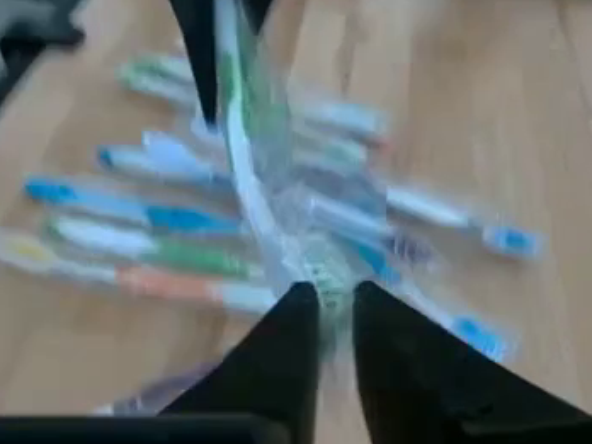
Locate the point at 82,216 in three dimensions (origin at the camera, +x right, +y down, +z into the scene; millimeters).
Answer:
(-123, -3, 313)

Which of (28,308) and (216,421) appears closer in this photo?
(216,421)

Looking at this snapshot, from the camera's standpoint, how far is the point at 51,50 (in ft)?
1.33

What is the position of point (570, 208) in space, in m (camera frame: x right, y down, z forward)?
(0.181, -0.009, 0.367)

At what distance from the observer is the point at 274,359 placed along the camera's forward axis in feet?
0.23

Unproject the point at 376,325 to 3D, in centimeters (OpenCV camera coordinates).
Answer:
(1.3, 1.6, 8.7)

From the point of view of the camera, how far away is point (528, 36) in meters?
0.49

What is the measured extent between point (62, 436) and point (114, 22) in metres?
0.46

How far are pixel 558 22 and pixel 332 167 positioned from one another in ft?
1.00

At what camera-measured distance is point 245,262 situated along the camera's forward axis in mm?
300

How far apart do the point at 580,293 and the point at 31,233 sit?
31.7 centimetres

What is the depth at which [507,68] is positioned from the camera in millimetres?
457

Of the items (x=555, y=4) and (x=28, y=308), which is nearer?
(x=28, y=308)

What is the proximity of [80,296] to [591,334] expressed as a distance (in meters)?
0.28

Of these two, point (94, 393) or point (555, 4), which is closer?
point (94, 393)

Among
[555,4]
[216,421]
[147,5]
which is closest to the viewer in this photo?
[216,421]

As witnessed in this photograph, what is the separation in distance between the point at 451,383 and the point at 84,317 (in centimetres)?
24.9

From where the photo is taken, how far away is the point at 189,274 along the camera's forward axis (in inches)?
11.58

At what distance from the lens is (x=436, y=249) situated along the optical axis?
0.33 metres

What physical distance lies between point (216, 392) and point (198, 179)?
281 mm

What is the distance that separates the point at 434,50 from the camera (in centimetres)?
46.3

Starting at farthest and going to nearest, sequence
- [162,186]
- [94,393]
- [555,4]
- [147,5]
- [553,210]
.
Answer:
[555,4] > [147,5] > [553,210] > [162,186] > [94,393]

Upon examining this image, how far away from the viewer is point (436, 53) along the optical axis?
18.09 inches
